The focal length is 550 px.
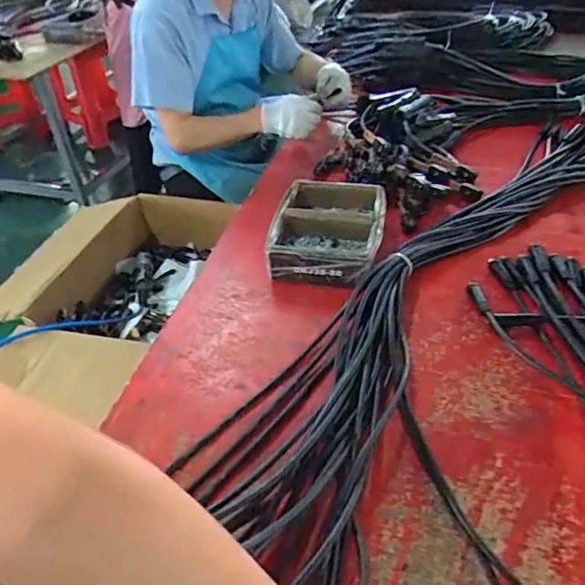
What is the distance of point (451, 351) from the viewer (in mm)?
802

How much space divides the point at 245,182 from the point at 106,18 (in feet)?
3.660

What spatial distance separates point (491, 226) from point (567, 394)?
0.388 m

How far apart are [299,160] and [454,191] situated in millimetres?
357

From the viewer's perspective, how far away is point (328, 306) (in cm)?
90.2

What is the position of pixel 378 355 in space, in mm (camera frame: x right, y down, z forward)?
(122, 90, 774)

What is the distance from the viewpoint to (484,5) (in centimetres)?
195.9

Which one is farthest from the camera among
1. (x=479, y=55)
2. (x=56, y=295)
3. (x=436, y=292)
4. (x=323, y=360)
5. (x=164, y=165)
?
(x=479, y=55)

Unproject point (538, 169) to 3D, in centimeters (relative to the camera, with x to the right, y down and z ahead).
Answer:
(50.9, -25.5, 112.9)

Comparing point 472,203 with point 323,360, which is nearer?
point 323,360

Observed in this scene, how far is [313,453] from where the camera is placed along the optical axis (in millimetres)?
651

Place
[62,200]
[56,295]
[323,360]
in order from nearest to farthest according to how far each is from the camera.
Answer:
[323,360]
[56,295]
[62,200]

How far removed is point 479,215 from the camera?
3.363 feet

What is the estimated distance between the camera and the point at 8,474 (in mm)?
275

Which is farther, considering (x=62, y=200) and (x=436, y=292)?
(x=62, y=200)

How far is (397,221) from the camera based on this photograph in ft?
3.476

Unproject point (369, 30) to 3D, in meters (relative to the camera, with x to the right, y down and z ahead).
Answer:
(0.253, -0.861, 1.797)

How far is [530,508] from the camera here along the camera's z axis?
0.611 m

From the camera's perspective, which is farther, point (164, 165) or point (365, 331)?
point (164, 165)

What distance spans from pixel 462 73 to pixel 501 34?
0.717ft

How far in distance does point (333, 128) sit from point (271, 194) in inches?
15.78

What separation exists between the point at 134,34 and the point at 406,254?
2.554 ft

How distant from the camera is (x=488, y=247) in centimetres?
99.9
